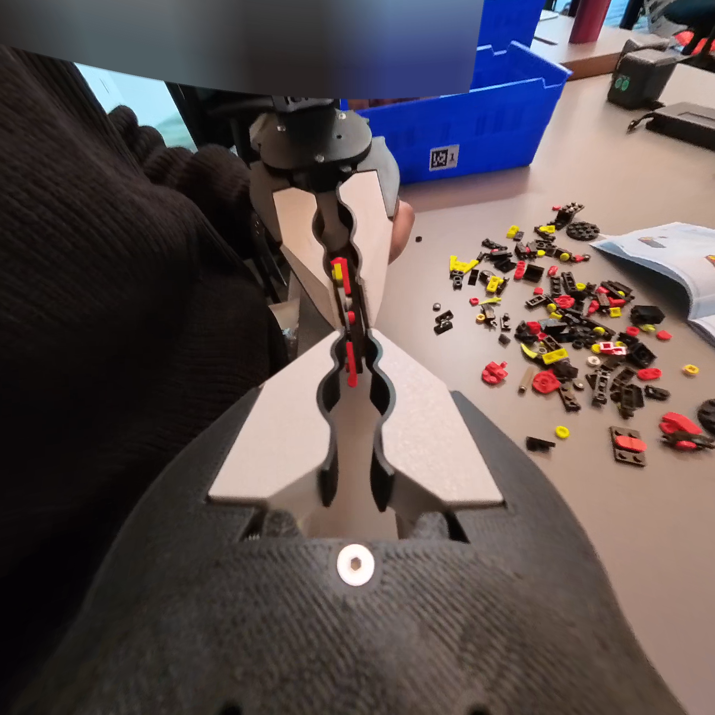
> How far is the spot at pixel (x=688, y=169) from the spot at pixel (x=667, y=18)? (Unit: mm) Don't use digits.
three thousand sixty-eight millimetres
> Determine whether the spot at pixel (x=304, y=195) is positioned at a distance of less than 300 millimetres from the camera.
yes
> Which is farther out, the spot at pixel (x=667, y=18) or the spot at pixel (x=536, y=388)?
the spot at pixel (x=667, y=18)
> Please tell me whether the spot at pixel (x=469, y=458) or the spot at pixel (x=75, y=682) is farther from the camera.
the spot at pixel (x=469, y=458)
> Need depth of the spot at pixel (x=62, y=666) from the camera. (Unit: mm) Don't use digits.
forty-two millimetres
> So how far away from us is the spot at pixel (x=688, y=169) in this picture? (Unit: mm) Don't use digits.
three hundred eighty-seven millimetres
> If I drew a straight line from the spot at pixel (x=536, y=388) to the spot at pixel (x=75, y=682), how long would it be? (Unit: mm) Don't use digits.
two hundred sixty-two millimetres
